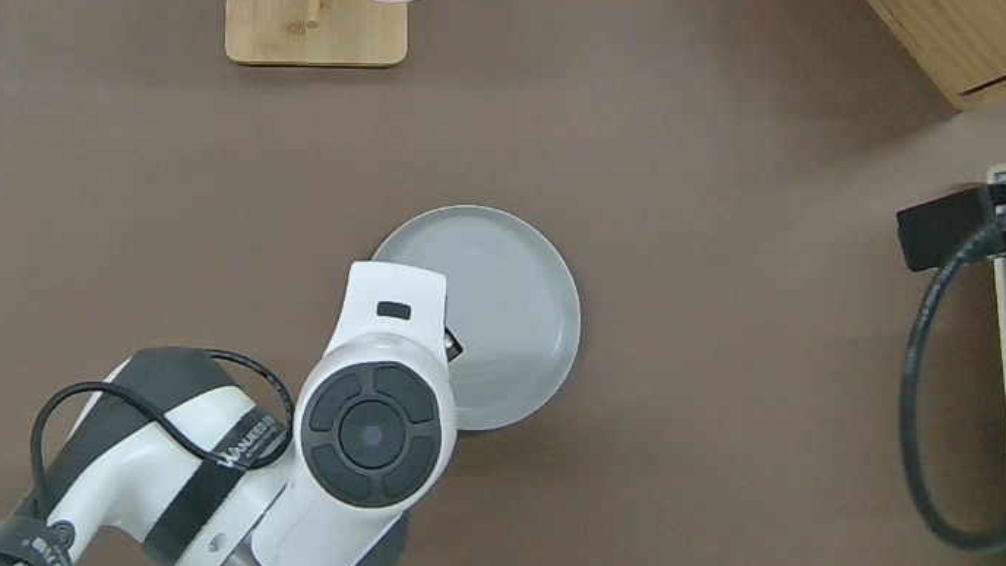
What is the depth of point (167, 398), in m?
0.531
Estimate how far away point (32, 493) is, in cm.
48.6
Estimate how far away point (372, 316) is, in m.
0.639
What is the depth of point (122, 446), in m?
0.514
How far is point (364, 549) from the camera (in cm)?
51.7
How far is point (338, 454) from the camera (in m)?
0.483
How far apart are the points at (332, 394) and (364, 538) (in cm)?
7.8
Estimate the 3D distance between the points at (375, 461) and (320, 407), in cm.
3.6
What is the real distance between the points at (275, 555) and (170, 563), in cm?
6.4
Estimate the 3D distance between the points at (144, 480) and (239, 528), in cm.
5.4
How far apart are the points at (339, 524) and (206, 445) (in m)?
0.083
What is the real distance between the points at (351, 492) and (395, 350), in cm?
7.4
